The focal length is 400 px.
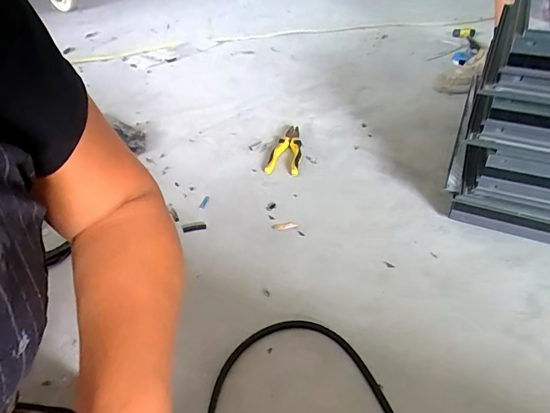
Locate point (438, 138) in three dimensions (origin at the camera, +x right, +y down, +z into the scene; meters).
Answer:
(0.384, -0.159, 0.941)

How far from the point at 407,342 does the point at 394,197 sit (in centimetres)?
30.9

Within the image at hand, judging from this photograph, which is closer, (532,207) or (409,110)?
(532,207)

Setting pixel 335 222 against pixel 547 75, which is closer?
pixel 547 75

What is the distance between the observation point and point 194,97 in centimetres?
111.4

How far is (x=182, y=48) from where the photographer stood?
145.7 cm

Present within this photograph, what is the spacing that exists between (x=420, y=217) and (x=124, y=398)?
619 mm

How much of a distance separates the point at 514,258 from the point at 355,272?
9.77 inches

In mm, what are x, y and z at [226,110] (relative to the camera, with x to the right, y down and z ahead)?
(-126, -248, 1035)

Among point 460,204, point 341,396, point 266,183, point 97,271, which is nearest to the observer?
point 97,271

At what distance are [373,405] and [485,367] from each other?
14.9 centimetres

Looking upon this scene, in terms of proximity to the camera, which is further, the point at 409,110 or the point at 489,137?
the point at 409,110

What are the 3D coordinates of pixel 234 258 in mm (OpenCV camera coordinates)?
(-67, 85, 655)

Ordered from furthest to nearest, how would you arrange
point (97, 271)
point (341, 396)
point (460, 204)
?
point (460, 204) > point (341, 396) > point (97, 271)

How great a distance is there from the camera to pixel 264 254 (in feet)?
2.183

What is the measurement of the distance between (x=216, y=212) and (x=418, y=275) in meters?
0.376

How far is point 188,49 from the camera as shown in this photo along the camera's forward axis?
1.458 m

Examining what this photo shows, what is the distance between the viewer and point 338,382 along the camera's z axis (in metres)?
0.484

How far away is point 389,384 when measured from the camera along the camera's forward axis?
479mm

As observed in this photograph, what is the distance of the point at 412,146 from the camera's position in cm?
93.6

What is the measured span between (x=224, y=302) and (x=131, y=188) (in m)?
0.325

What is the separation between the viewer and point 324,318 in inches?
21.67

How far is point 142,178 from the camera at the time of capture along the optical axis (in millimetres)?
302
